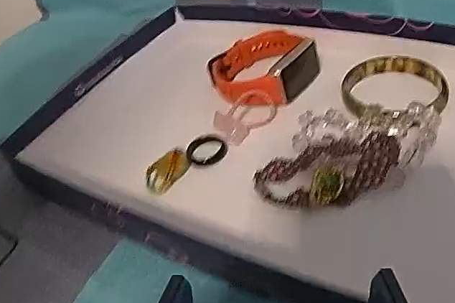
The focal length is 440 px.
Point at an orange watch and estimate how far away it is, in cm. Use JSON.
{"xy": [298, 66], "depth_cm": 25.1}
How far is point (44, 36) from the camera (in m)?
0.452
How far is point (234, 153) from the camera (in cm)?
23.2
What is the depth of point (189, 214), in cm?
20.7
